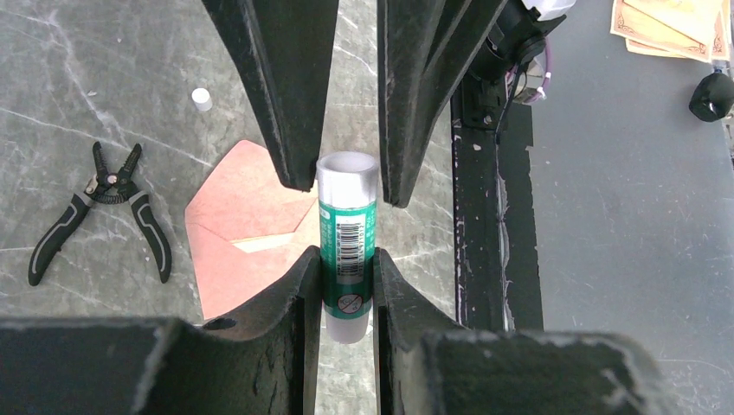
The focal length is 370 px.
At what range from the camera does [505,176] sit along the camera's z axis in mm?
521

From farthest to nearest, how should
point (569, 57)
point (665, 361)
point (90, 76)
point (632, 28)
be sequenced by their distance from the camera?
point (632, 28) > point (569, 57) > point (665, 361) > point (90, 76)

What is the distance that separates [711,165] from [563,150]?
28.6 cm

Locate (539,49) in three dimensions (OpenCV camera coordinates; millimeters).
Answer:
(207, -191, 442)

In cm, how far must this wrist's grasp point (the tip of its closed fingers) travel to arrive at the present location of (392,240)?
32.4

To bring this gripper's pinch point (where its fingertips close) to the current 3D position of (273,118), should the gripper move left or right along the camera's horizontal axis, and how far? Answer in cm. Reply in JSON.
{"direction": "left", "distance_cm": 1.9}

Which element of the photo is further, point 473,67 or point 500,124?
point 473,67

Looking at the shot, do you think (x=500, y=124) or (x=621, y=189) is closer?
(x=500, y=124)

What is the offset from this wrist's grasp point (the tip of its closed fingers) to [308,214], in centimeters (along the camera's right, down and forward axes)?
(-6.3, -1.1, 30.4)

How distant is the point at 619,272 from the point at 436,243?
0.28 m

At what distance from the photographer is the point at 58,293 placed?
38.3 centimetres

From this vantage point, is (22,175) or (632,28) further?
(632,28)

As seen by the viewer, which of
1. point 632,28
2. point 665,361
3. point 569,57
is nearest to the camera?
point 665,361

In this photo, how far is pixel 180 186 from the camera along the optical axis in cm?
43.2

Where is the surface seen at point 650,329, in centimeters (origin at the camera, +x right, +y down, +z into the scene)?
(40.0, 16.9, 51.9)

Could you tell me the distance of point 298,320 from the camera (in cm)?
7.7

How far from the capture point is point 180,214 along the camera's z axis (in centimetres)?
42.6

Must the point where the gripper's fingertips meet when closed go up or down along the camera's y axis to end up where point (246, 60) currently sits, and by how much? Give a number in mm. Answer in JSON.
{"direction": "up", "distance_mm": 55}

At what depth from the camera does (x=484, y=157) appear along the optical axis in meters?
0.52

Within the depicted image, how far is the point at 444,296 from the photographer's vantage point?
469 mm

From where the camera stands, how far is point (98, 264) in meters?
0.40

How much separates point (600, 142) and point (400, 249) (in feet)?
1.21

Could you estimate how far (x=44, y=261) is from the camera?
380 millimetres

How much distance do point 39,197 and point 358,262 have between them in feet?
1.46

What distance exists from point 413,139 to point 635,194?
0.62m

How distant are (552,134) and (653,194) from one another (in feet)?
0.62

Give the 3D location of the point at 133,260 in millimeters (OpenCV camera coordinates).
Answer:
(-253, 55, 404)
